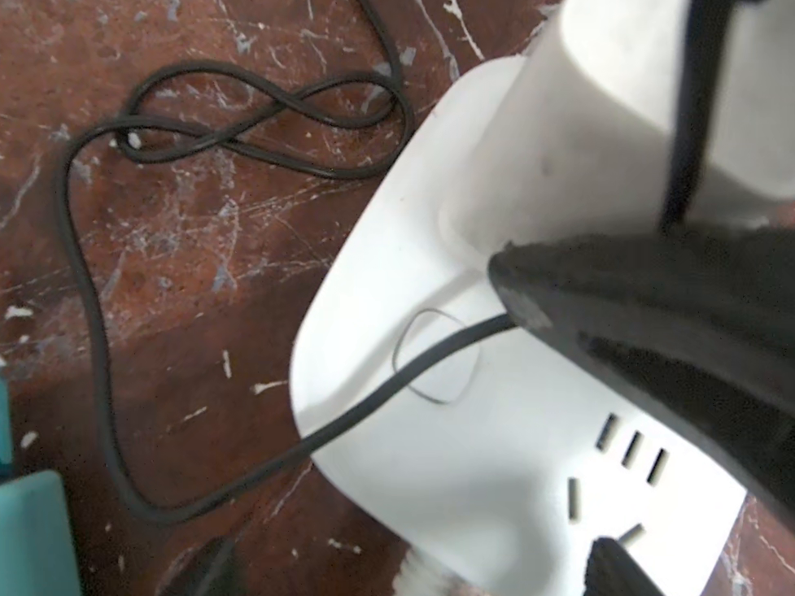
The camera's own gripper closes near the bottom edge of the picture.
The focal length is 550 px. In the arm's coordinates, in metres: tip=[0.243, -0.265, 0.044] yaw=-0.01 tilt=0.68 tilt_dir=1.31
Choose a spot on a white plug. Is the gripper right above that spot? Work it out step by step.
White plug: at (593, 53)
Where the gripper would land: (395, 551)
Error right in the image ≈ 0.008 m
Error up in the image ≈ 0.060 m
Image right, in the arm's axes = (cos(yaw), sin(yaw)) = (cos(-0.01), sin(-0.01)) = (1.000, -0.010)
Image up, in the arm's axes = (-sin(yaw), cos(yaw)) = (0.010, 1.000)
Move = error right × image right + error up × image up = 0.008 × (1.000, -0.010) + 0.060 × (0.010, 1.000) = (0.009, 0.060) m
New position = tip + move = (0.243, -0.265) + (0.009, 0.060) = (0.252, -0.205) m
Length of the move = √(0.009² + 0.060²) = 0.061 m
Lined up (within 0.02 m)? 0.061 ≥ 0.02, so no
